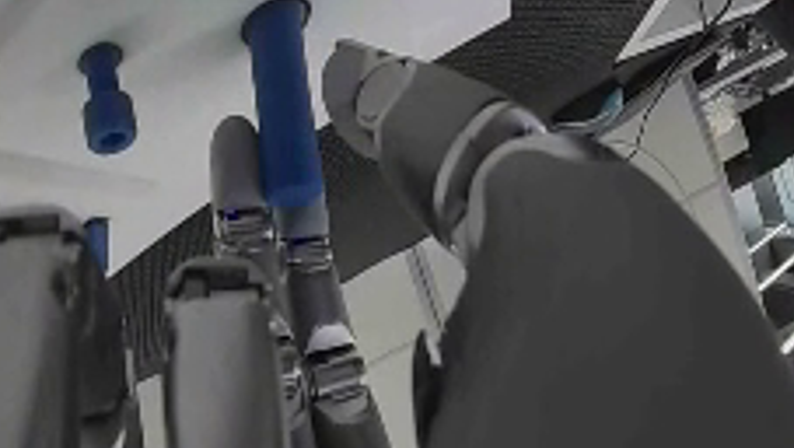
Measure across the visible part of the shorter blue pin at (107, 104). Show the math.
Physical span ~ 2.4 cm
Opposite edges: (103, 43), (111, 154)
Span in the image = sqrt((111 - 103)**2 + (154 - 43)**2) = 111 px
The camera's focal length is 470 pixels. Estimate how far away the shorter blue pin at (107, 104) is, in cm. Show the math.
Depth = focal length * physical span / span in the image = 470 * 2.4 / 111 = 10.2 cm
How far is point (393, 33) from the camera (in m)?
0.18
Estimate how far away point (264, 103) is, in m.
0.12
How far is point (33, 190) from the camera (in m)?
0.13
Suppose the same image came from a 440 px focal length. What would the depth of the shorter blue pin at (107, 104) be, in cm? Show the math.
Depth = focal length * physical span / span in the image = 440 * 2.4 / 111 = 9.5 cm
